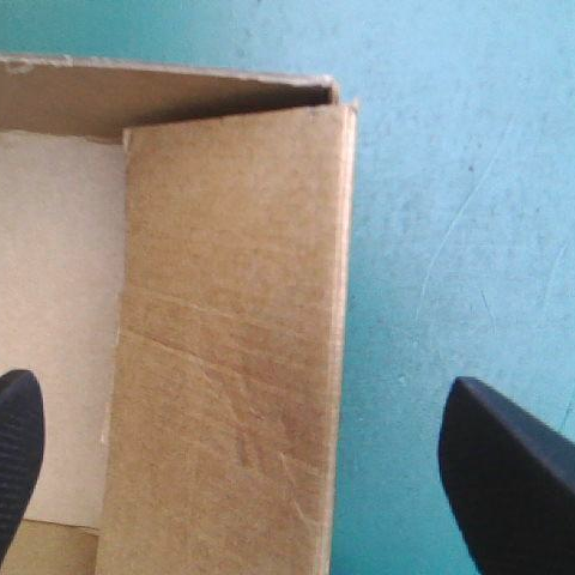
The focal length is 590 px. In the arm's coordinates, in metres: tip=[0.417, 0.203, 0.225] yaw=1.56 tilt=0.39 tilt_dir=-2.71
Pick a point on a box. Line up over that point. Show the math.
Box: pixel (164, 318)
Where the gripper would land: (265, 376)
Gap right in the image ≈ -0.038 m
Gap up in the image ≈ 0.012 m
Image right, in the arm's axes = (cos(yaw), sin(yaw)) = (cos(1.56), sin(1.56)) = (0.011, 1.000)
Image up, in the arm's axes = (-sin(yaw), cos(yaw)) = (-1.000, 0.011)
Move = gap right × image right + gap up × image up = -0.038 × (0.011, 1.000) + 0.012 × (-1.000, 0.011) = (-0.012, -0.038) m
Goal = tip + move = (0.417, 0.203) + (-0.012, -0.038) = (0.405, 0.165) m
Distance to move = √((-0.012)² + (-0.038)²) = 0.040 m
Lined up already (within 0.02 m)? 0.040 ≥ 0.02, so no
